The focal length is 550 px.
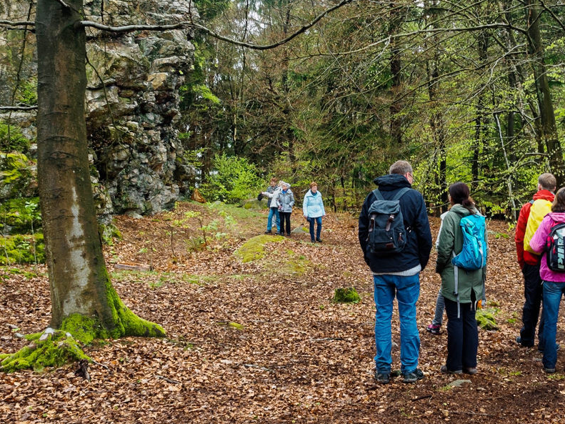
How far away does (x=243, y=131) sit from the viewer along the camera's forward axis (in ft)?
94.0

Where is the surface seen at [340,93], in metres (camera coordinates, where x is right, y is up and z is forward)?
(1.24, 2.49, 11.47)

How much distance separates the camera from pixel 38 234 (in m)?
12.4

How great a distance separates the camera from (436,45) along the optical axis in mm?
11042

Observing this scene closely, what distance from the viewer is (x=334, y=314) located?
32.1 ft

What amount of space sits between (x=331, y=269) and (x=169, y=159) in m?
9.07

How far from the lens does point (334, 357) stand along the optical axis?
7.25 meters

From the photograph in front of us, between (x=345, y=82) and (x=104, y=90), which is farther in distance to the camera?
(x=104, y=90)

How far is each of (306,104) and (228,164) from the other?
724cm

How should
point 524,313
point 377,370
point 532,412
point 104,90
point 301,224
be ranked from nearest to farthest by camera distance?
point 532,412, point 377,370, point 524,313, point 104,90, point 301,224

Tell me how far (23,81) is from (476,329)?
10571 mm

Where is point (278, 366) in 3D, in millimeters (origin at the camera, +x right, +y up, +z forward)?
(-27, -1880, 6922)

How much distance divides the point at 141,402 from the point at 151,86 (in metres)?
15.0

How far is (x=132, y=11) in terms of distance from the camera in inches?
666

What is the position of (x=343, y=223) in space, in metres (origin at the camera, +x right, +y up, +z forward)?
(2.42, -0.43, 21.56)

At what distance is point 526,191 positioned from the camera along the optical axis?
38.6 ft

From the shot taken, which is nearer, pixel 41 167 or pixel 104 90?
pixel 41 167

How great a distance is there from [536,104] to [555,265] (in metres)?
8.74

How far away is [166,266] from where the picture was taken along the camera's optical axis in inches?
540

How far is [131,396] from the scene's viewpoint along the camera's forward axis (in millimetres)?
5796

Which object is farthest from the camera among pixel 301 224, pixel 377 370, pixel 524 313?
pixel 301 224

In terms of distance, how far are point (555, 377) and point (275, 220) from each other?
528 inches

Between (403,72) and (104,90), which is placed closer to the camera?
(403,72)
